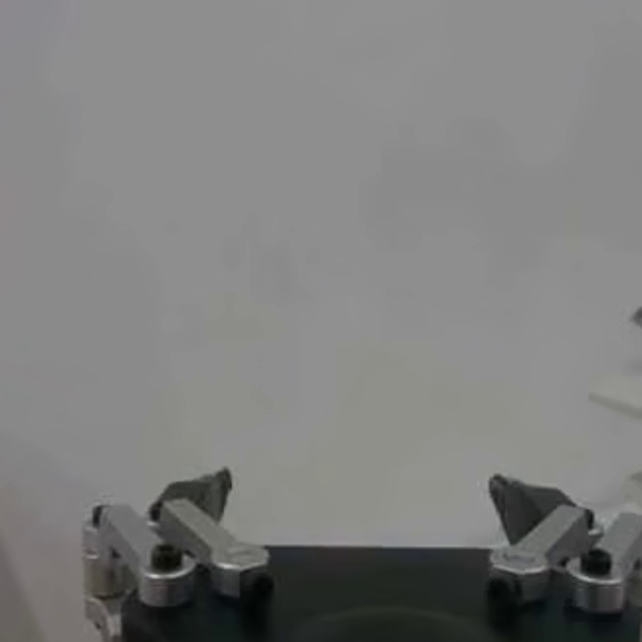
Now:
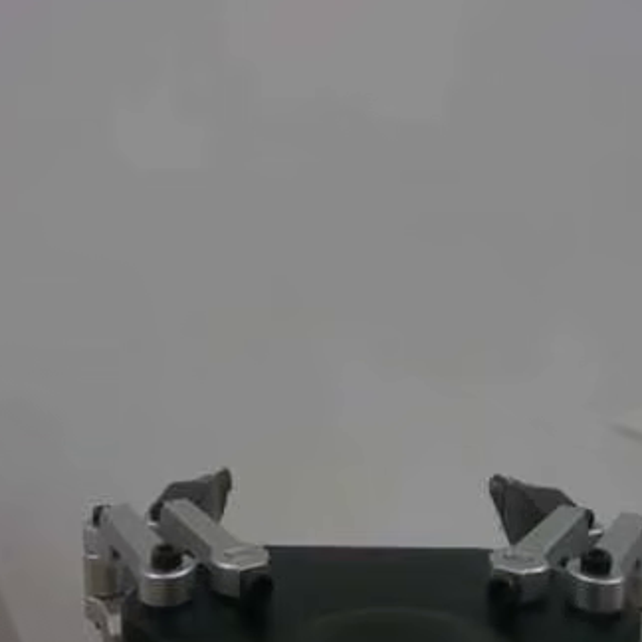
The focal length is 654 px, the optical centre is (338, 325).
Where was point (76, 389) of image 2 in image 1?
[76, 357]
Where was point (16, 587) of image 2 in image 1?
[22, 546]
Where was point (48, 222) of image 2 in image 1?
[47, 195]
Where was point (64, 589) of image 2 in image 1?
[67, 548]
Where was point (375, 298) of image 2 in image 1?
[366, 270]
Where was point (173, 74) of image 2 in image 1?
[168, 48]
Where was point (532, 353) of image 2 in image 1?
[517, 324]
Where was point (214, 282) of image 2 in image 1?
[210, 253]
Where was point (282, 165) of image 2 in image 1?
[276, 139]
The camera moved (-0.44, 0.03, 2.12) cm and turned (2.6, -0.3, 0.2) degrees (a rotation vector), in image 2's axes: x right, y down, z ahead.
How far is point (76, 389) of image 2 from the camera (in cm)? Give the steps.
Match in image 1: (76, 357)
Lens distortion: small
With the camera's turn undone = (76, 357) rotated by (-2.6, 0.3, -0.2) degrees = (79, 388)
Disparity in x = 79 - 76 = 3 px, too small to triangulate
Depth by eye: about 63.7 cm
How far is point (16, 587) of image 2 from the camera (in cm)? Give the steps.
Match in image 1: (22, 546)
Lens distortion: small
With the camera's turn undone = (22, 546) rotated by (-2.6, 0.3, -0.2) degrees = (22, 580)
Disparity in y = 580 - 587 = -7 px, too small to triangulate
Depth by eye: about 64.6 cm
